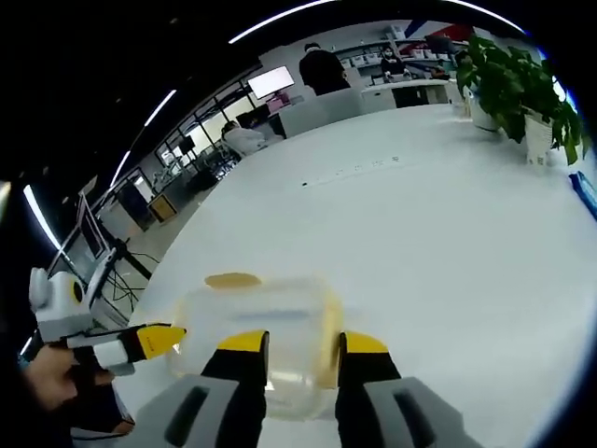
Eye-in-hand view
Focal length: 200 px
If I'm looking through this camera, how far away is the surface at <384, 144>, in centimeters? About 43.6cm
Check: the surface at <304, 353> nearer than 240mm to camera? Yep
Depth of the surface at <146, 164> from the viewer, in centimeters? About 421.2cm
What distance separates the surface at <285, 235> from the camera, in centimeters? About 32.5cm
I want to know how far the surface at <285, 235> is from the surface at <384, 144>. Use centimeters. About 36.3cm
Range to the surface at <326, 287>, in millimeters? About 221mm
